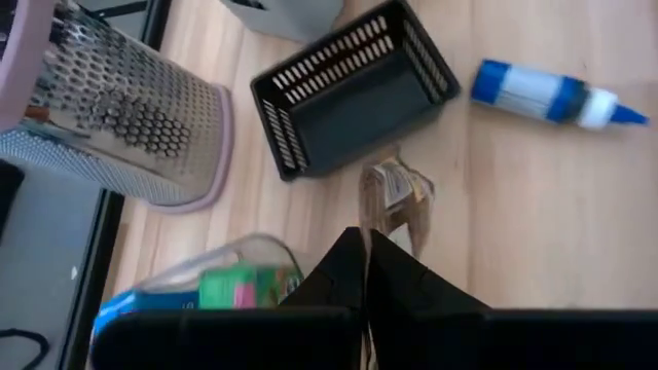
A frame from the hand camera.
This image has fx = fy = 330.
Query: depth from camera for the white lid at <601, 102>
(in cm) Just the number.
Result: 23.4
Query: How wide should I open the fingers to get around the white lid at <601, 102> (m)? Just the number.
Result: 0.021
